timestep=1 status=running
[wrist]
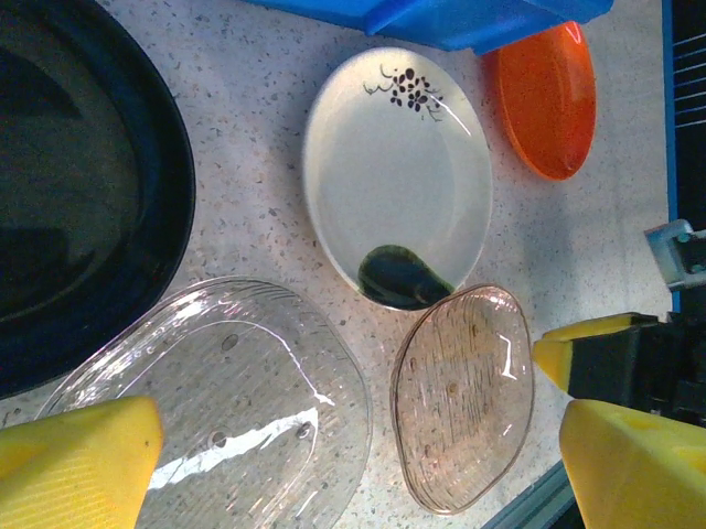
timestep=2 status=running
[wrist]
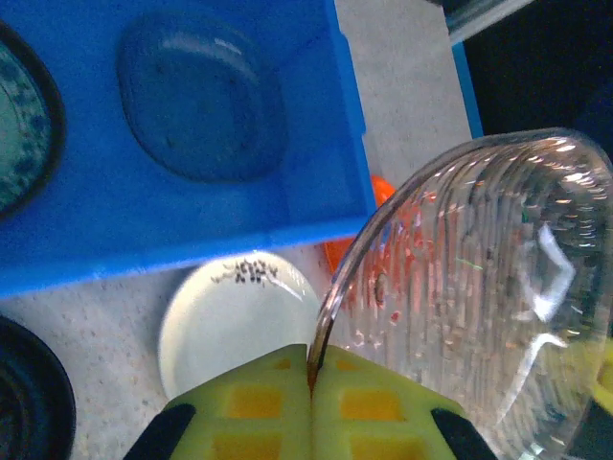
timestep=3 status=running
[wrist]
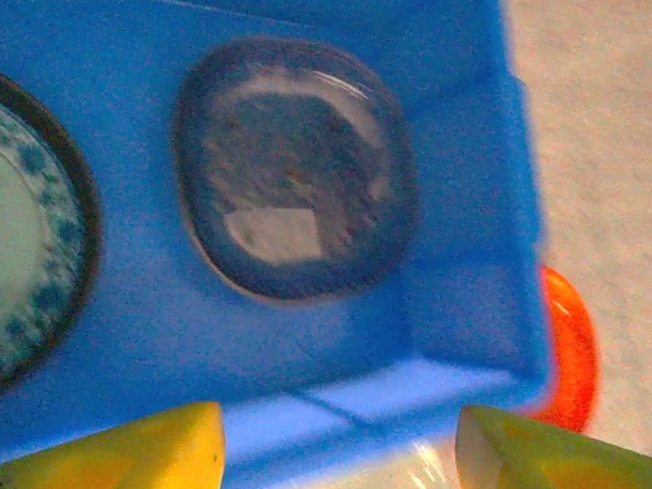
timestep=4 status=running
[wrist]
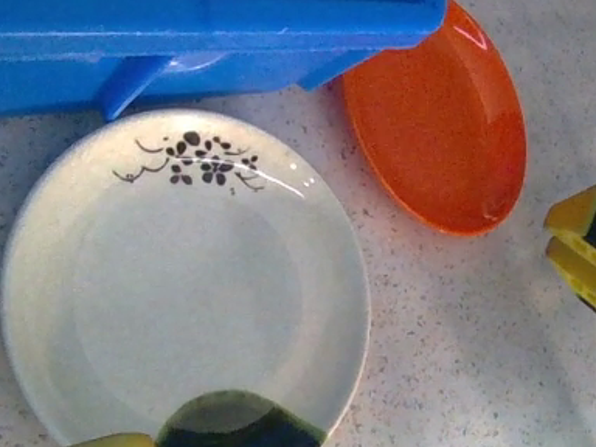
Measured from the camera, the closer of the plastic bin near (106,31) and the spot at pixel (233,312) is the plastic bin near (106,31).
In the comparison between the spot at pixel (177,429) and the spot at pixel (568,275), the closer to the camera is the spot at pixel (177,429).
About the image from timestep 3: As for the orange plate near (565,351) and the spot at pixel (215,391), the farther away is the orange plate near (565,351).
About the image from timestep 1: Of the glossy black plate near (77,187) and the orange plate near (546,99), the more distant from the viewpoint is the orange plate.
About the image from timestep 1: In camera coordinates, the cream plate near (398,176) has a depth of 10.5 inches.
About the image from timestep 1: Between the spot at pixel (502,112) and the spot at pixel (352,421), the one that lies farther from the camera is the spot at pixel (502,112).
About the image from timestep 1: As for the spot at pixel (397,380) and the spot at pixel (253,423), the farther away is the spot at pixel (397,380).
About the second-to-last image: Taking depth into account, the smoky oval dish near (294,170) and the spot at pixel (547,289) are 8.8 inches apart.
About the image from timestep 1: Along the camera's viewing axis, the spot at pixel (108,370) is 6.8 inches out.
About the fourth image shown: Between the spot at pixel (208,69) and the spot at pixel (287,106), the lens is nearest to the spot at pixel (208,69).
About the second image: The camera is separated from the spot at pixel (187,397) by 2.6 inches.
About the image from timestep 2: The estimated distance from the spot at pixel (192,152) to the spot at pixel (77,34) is 4.4 inches.
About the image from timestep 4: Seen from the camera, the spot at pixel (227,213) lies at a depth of 10.6 inches.
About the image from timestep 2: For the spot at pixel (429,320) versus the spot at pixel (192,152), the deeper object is the spot at pixel (192,152).
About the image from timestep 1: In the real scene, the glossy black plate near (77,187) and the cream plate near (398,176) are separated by 6.8 inches, point to point.
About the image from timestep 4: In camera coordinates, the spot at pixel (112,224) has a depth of 9.5 inches.
